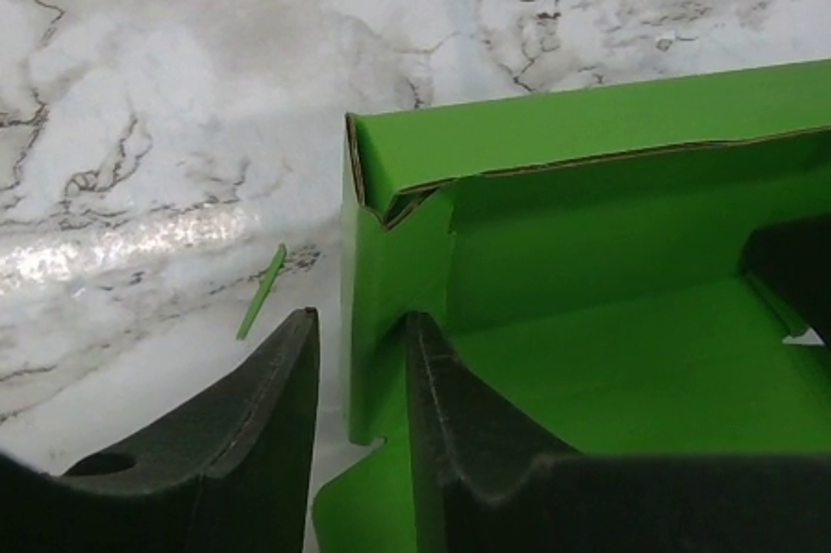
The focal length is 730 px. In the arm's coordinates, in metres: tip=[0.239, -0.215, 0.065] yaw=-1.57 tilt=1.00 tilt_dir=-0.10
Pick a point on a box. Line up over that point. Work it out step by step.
Box: at (569, 230)
Where the gripper would land: (360, 331)
Error right in the picture ≈ 0.048 m
Error up in the picture ≈ 0.022 m
Picture right, in the arm's axes = (cos(yaw), sin(yaw)) = (cos(-1.57), sin(-1.57)) = (0.001, -1.000)
Picture up, in the arm's axes = (-sin(yaw), cos(yaw)) = (1.000, 0.001)
Move = error right · picture right + error up · picture up = 0.048 · (0.001, -1.000) + 0.022 · (1.000, 0.001) = (0.022, -0.048) m
Target = tip + move = (0.239, -0.215) + (0.022, -0.048) = (0.261, -0.263) m
Length of the move = √(0.022² + (-0.048)²) = 0.053 m
Lined up before moving (within 0.02 m)? 0.053 ≥ 0.02, so no
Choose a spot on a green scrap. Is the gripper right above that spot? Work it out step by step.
Green scrap: at (282, 250)
Where the gripper would land: (360, 331)
Error right in the picture ≈ -0.017 m
Error up in the picture ≈ 0.022 m
Picture right, in the arm's axes = (cos(yaw), sin(yaw)) = (cos(-1.57), sin(-1.57)) = (0.001, -1.000)
Picture up, in the arm's axes = (-sin(yaw), cos(yaw)) = (1.000, 0.001)
Move = error right · picture right + error up · picture up = -0.017 · (0.001, -1.000) + 0.022 · (1.000, 0.001) = (0.022, 0.017) m
Target = tip + move = (0.239, -0.215) + (0.022, 0.017) = (0.261, -0.198) m
Length of the move = √(0.022² + 0.017²) = 0.028 m
Lined up (within 0.02 m)? 0.028 ≥ 0.02, so no
